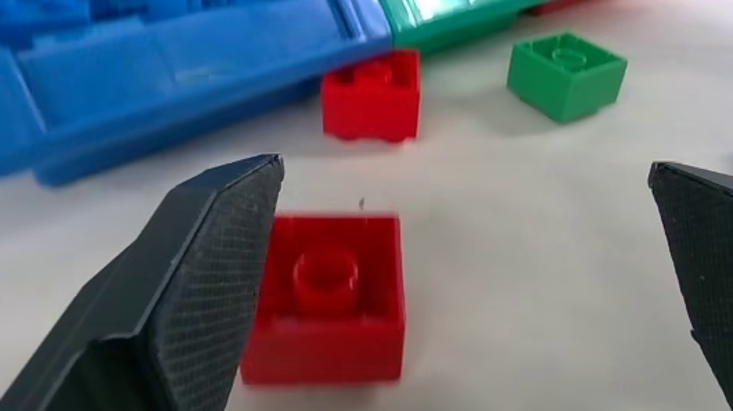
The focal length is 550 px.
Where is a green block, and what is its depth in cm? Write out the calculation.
Pixel: (567, 78)
Opposite edges: (512, 53), (614, 101)
Apparent size = sqrt((614 - 512)**2 + (101 - 53)**2) = 113 px
Real size ~ 4.6 cm
Distance from the camera = focal length * real size / apparent size = 550 * 4.6 / 113 = 22.4 cm
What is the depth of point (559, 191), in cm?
17.8
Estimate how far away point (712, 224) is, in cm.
8.3
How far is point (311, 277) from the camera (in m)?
0.116
